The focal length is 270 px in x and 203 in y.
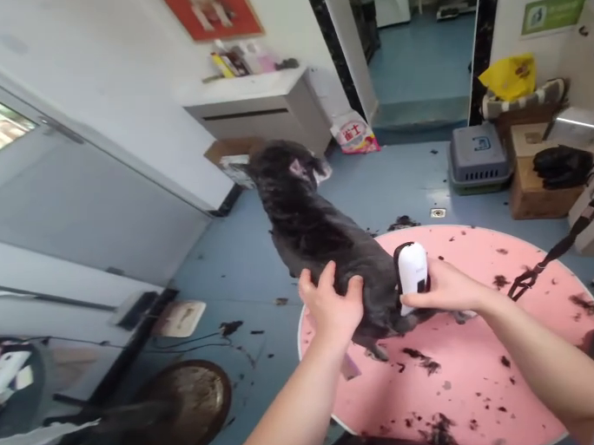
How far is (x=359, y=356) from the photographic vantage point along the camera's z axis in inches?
22.88

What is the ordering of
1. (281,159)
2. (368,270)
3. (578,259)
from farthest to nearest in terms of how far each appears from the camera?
(578,259) → (281,159) → (368,270)

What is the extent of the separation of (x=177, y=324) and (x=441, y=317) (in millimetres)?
2081

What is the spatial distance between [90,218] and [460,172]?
227.2cm

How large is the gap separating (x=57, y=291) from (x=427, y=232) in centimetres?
226.7

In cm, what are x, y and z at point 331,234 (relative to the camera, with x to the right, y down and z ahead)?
(5.6, 2.6, 46.1)

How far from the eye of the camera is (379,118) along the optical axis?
7.738 feet

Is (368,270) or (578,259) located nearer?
(368,270)

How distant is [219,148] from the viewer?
99.88 inches

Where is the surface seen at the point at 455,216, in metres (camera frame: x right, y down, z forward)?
(1.005, -0.069, 1.598)

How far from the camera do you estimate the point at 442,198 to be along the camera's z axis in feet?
5.634

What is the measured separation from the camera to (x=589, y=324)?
1.262 feet

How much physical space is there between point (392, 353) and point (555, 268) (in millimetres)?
486

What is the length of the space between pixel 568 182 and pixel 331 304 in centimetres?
159.7

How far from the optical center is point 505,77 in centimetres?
153.2

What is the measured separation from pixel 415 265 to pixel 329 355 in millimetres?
189

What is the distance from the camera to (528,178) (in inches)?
47.23

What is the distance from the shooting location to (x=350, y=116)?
7.527ft

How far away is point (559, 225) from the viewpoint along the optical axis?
4.175 ft

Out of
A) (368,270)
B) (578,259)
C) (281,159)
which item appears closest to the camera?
(368,270)

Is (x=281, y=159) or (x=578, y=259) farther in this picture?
(x=578, y=259)

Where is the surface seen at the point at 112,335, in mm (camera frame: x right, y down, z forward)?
(-1105, 977, 2110)
